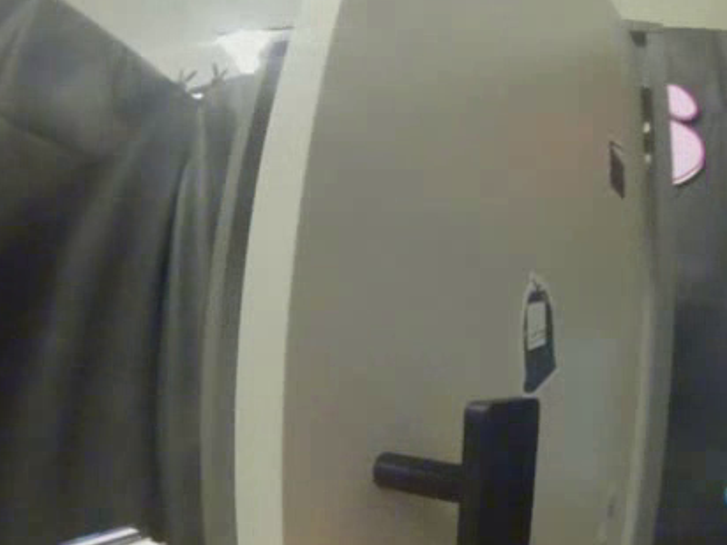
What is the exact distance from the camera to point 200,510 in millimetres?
1014

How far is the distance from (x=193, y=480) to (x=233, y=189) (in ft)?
2.593

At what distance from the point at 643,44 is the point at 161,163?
1.002 metres

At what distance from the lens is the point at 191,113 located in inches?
50.24

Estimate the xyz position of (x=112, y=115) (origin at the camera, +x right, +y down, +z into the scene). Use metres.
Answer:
(-0.504, -0.368, 1.029)

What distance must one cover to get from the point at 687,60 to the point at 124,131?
3.432 ft

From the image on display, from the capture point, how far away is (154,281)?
3.774ft

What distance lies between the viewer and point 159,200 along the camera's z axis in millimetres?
1174

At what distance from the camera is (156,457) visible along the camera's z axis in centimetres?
108.1

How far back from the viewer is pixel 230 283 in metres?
0.488

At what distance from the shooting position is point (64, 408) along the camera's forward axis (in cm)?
89.6

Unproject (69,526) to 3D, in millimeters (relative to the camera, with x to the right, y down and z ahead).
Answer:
(-553, 466, 840)

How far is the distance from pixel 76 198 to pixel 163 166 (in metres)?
0.264

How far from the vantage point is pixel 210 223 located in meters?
1.197

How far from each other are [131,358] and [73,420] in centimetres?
19.8

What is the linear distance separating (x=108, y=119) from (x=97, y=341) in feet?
1.572

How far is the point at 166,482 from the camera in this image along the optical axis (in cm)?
105.0

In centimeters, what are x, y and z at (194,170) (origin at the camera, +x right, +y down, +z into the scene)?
(-38.3, -27.1, 125.2)
